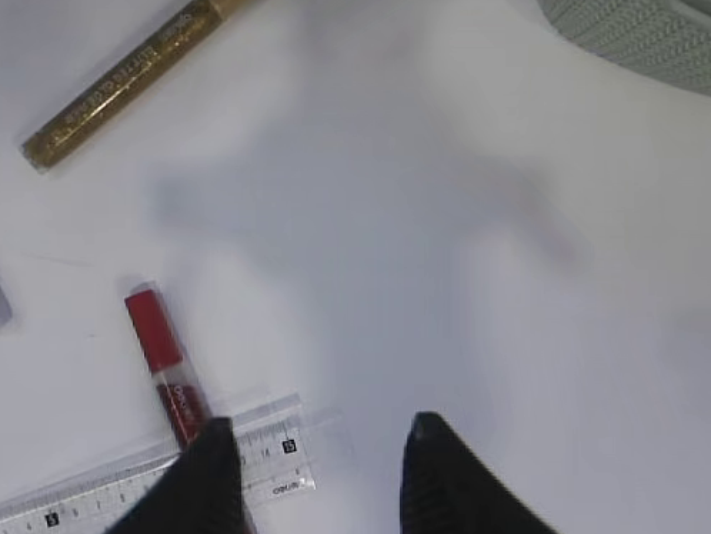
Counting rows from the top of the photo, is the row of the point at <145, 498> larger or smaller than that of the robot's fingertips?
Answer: Larger
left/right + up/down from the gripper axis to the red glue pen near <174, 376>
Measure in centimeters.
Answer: Left 5.7 cm, down 7.8 cm
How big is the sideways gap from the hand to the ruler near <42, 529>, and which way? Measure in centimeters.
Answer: Left 11.0 cm
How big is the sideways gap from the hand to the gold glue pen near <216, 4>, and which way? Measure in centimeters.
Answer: Left 3.8 cm
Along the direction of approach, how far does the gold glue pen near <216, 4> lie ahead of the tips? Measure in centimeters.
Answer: 21.5 cm
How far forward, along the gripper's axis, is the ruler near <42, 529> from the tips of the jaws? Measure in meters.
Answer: 0.123 m
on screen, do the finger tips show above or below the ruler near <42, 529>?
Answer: Above
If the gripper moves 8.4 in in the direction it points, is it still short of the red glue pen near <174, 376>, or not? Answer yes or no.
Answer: No
